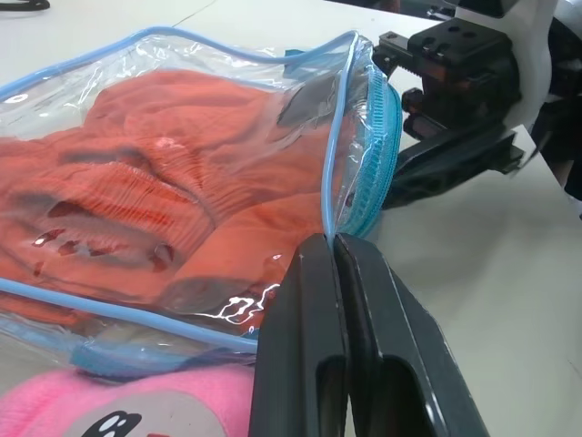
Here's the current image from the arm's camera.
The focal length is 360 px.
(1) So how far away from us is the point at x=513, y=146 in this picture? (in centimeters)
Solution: 16.9 cm.
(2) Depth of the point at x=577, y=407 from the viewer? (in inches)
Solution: 5.6 in.
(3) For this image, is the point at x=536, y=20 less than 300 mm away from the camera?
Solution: Yes.
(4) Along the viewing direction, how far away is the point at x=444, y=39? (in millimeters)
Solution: 159 mm.
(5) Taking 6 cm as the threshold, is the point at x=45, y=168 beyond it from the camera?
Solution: Yes.
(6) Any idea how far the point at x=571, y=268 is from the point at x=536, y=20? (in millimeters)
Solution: 135 mm.
